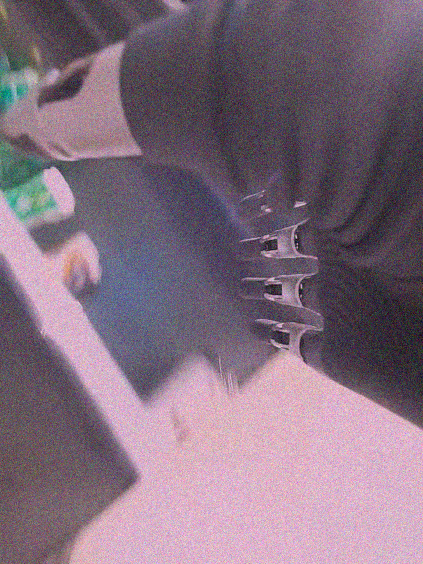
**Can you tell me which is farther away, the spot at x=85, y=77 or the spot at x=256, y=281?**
The spot at x=256, y=281.

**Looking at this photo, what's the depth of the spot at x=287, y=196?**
6.2 cm.

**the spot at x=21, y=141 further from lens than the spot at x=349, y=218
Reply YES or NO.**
YES.

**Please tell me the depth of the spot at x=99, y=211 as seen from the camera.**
58.7 cm.

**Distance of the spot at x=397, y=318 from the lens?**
6.3 cm.

